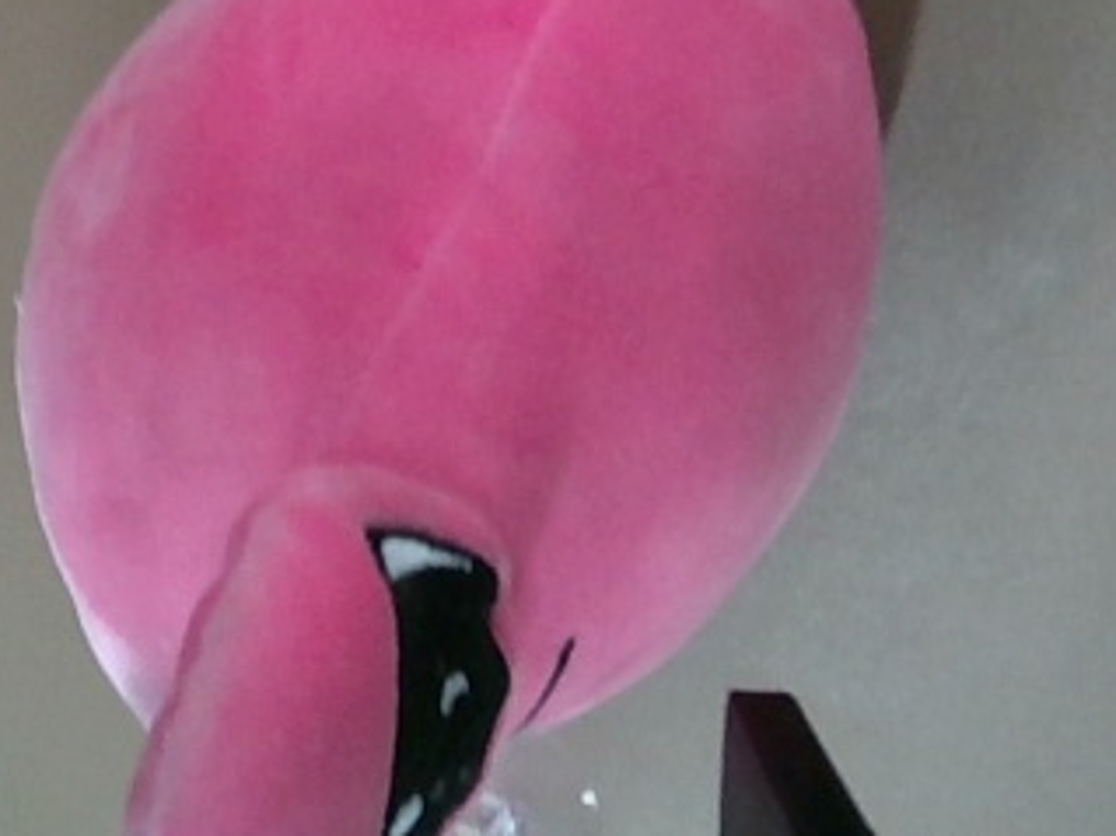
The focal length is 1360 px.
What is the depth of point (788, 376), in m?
0.200
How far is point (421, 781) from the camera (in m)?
0.155
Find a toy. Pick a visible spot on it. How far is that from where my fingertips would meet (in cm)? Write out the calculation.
Where the fingertips would meet: at (323, 772), depth ~ 16.4 cm
Toy: at (467, 281), depth ~ 17.6 cm
Forward = object depth - fingertip depth = 17.6 - 16.4 = 1.2 cm
Right of the fingertips ~ 1.8 cm
Down from the fingertips ~ -5.9 cm
Straight-line distance = sqrt(forward**2 + right**2 + down**2) = sqrt(1.2**2 + 1.8**2 + (-5.9)**2) = 6.3 cm
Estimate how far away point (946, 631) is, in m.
0.312
